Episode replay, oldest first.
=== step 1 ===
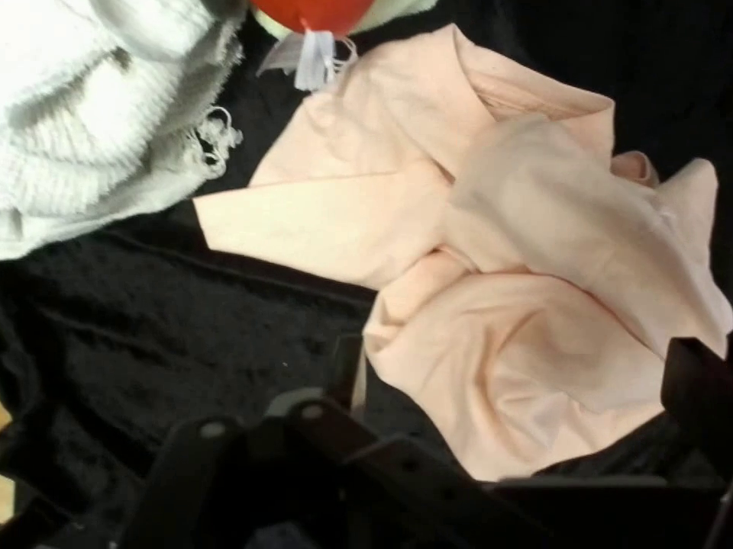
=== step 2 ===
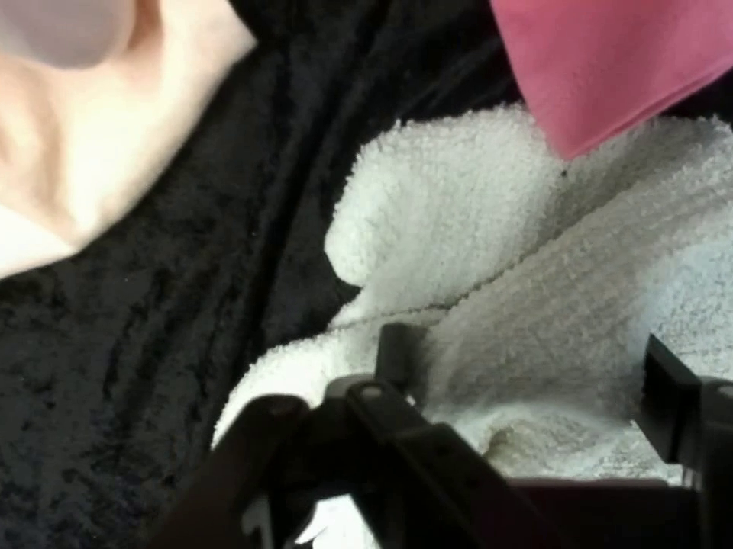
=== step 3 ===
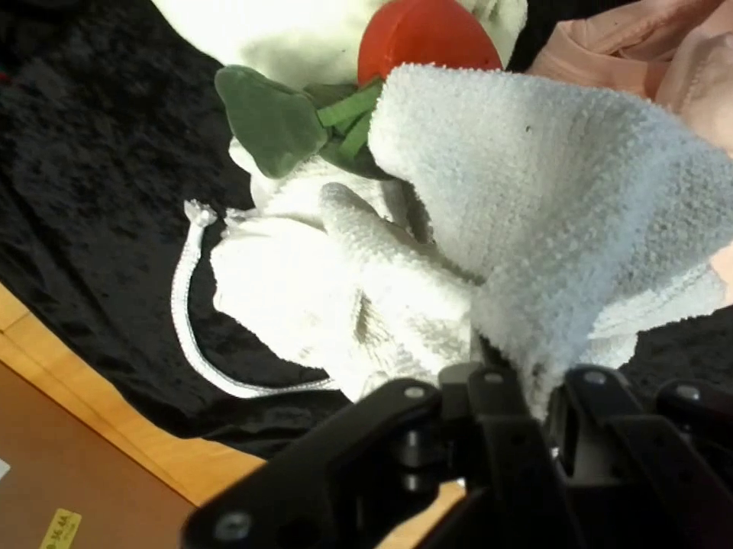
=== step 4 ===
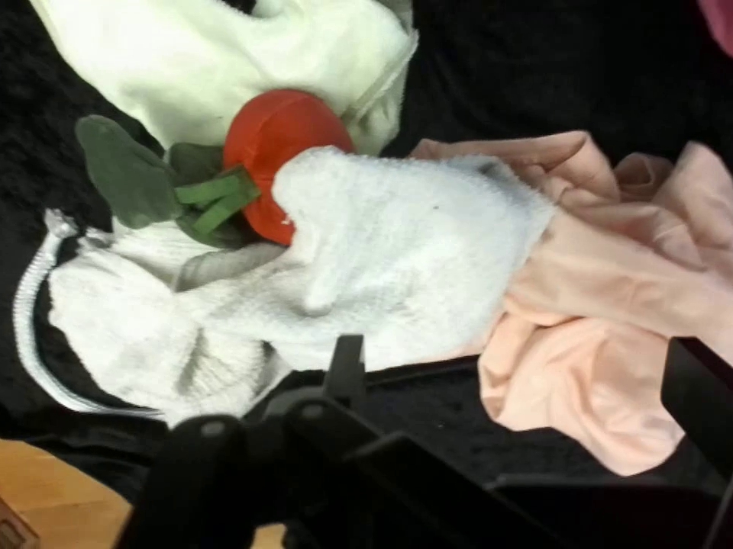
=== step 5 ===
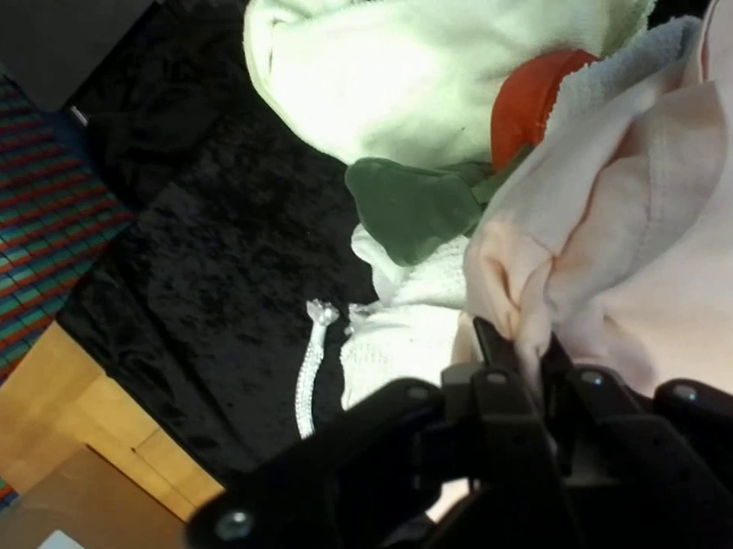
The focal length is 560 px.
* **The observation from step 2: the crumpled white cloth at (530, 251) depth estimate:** 164mm
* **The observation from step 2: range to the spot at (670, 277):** 140mm
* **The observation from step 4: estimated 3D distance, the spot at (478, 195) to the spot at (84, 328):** 298mm
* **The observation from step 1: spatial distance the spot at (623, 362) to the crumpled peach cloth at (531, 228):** 74mm
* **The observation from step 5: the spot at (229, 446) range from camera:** 552mm
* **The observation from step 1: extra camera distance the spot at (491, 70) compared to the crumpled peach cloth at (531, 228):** 45mm
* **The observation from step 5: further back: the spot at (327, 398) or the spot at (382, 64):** The spot at (327, 398)
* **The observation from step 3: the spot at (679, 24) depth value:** 296mm
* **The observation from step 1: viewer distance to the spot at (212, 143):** 358mm
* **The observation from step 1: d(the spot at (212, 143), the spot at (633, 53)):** 252mm
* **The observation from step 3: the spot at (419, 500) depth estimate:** 120mm
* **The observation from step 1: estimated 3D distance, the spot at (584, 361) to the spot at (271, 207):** 207mm
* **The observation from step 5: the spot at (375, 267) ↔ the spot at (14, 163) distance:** 1132mm
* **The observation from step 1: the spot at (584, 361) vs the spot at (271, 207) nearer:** The spot at (584, 361)
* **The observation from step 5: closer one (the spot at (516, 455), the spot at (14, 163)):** The spot at (516, 455)
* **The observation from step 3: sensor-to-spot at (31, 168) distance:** 485mm
